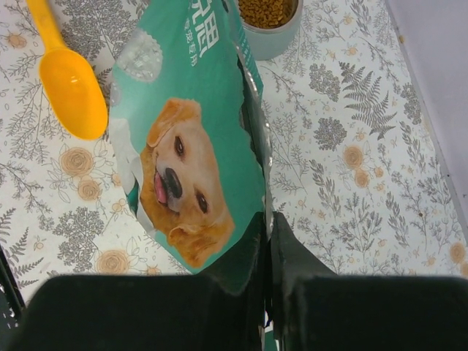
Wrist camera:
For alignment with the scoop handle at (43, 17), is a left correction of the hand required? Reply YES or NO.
YES
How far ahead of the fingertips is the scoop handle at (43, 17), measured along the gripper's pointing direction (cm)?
Something like 32.6 centimetres.
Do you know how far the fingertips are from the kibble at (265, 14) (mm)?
448 millimetres, roughly.
